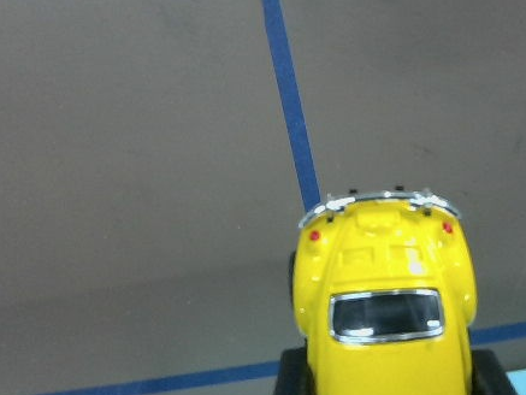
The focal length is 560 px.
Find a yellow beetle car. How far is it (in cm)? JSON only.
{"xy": [385, 301], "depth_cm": 13.6}
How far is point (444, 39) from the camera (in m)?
0.285
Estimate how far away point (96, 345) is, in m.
0.335
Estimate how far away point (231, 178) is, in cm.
30.8
